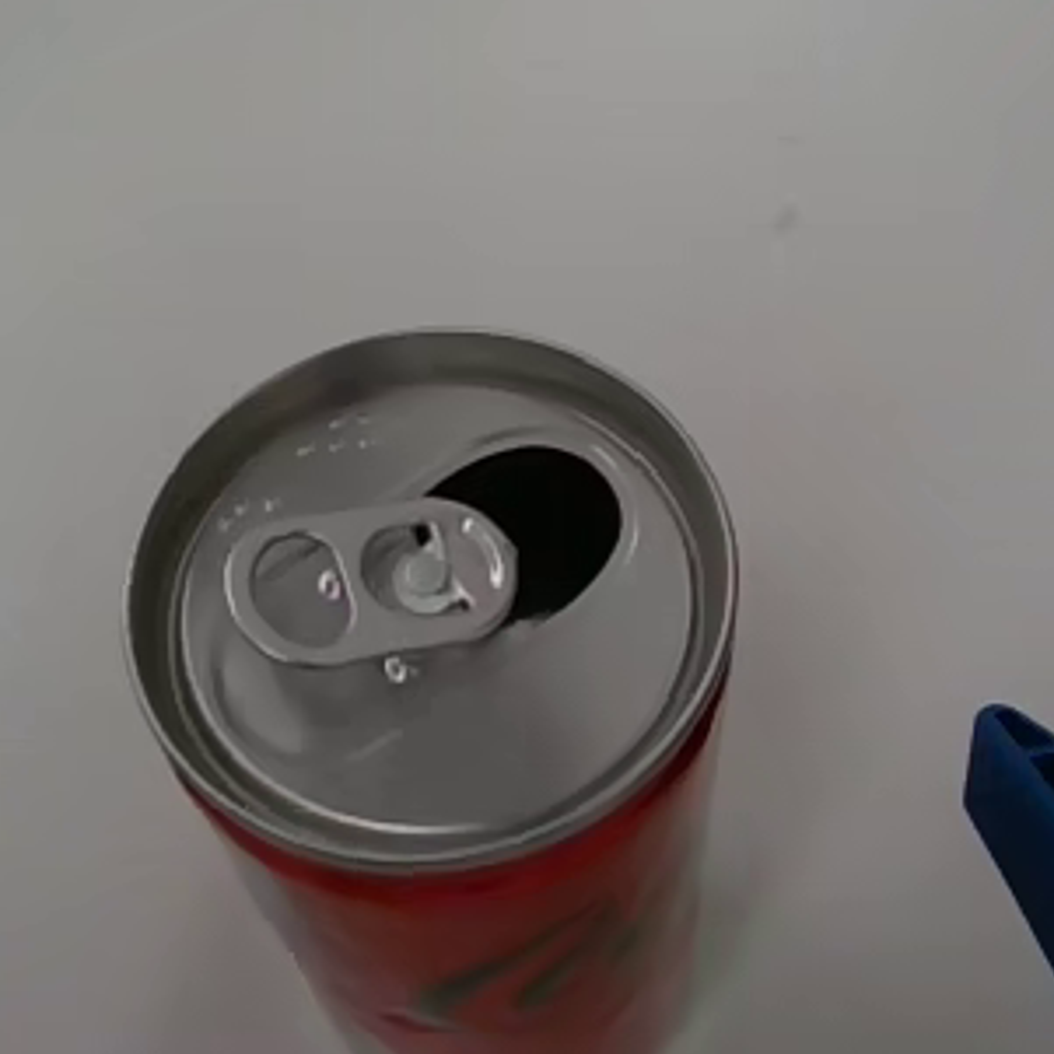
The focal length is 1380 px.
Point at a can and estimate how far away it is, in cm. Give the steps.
Pixel: (460, 684)
Opposite edges: (137, 687), (707, 759)
Apparent span = sqrt((707 - 137)^2 + (759 - 687)^2) = 575 px
Physical span ≈ 4.6 cm
Depth = focal length * physical span / apparent span = 1380 * 4.6 / 575 = 11.0 cm
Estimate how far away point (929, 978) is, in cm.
18.8
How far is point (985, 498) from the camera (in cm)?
23.6
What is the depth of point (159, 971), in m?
0.198
